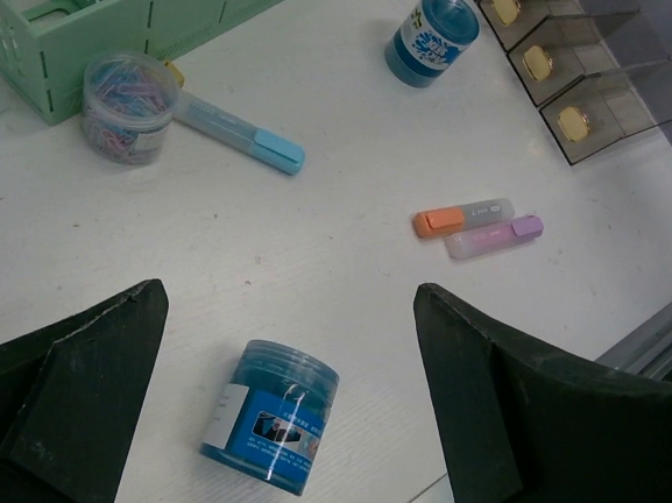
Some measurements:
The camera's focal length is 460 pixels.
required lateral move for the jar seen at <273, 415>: Left.
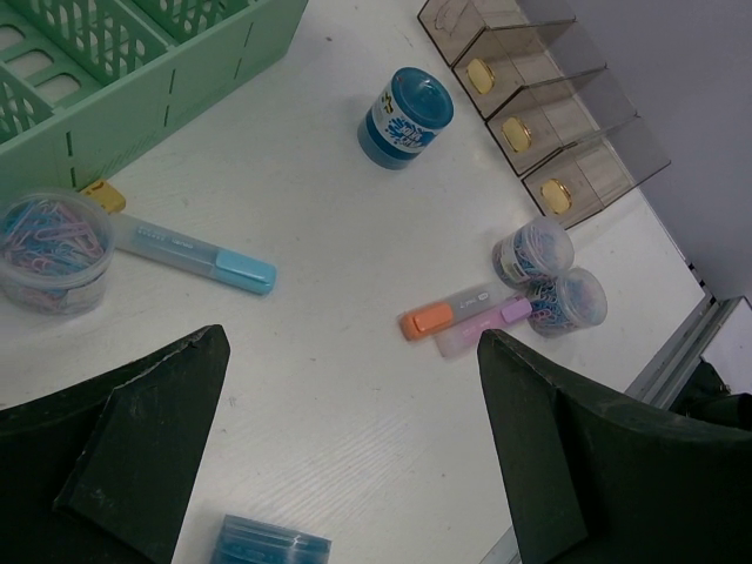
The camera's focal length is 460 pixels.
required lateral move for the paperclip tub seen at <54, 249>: Left.
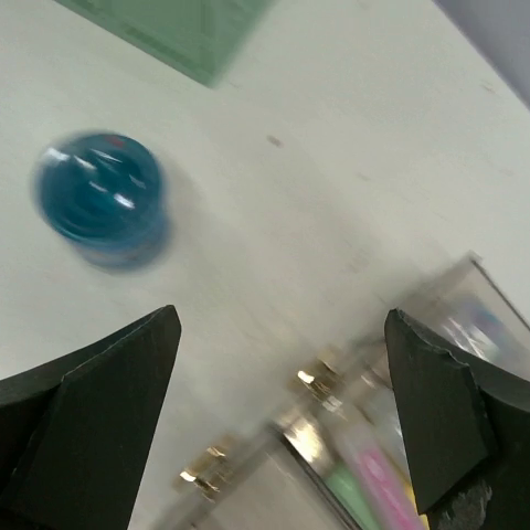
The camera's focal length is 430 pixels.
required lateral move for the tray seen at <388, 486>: Right.
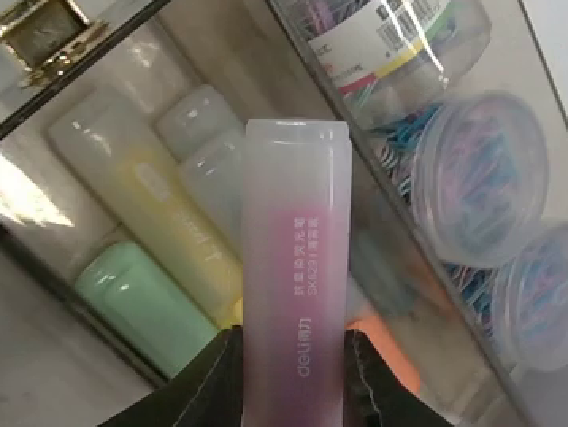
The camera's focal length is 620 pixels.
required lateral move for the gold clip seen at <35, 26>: Left.
